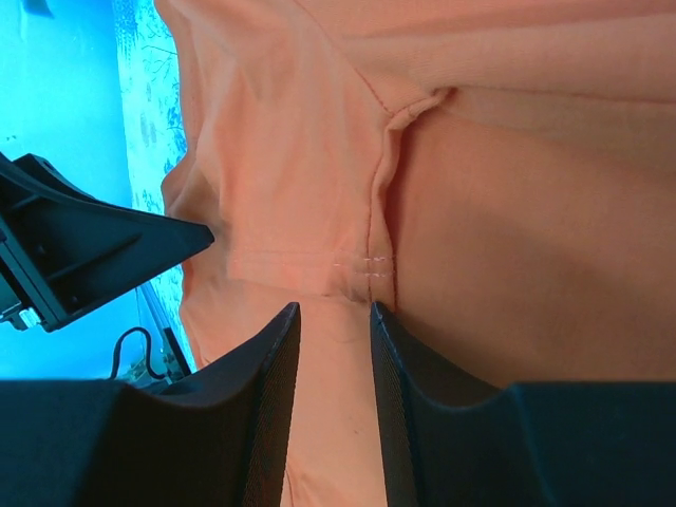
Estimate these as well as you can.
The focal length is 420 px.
Q1. Give the straight-line distance between the orange cloth seen at [456, 163] and the tool tip.
a) 6.6 cm b) 3.2 cm c) 14.0 cm d) 29.5 cm
A1. a

